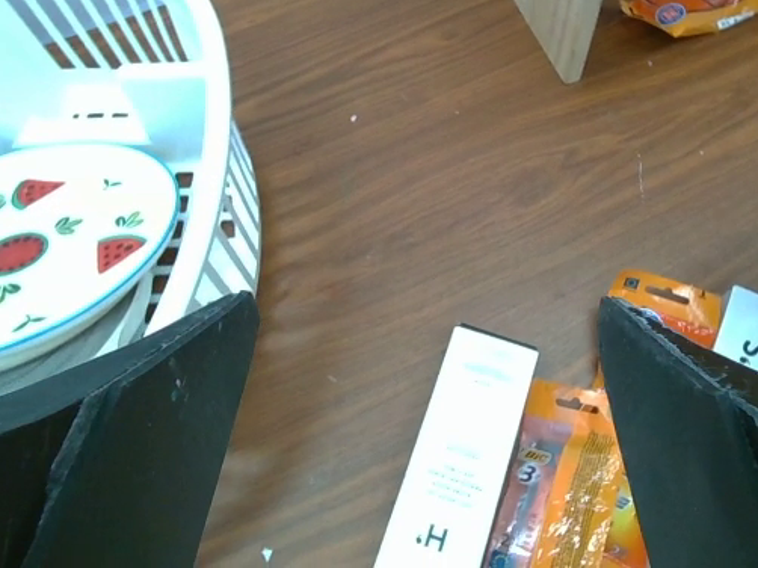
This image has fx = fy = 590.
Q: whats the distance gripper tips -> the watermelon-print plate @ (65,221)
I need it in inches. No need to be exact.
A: Around 14 in, I'd say.
